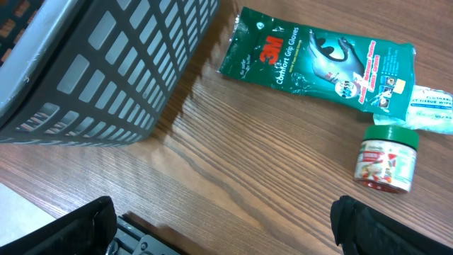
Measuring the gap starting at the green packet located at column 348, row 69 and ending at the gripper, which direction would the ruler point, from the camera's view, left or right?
left
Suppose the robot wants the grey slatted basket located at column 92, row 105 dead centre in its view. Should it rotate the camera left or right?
left
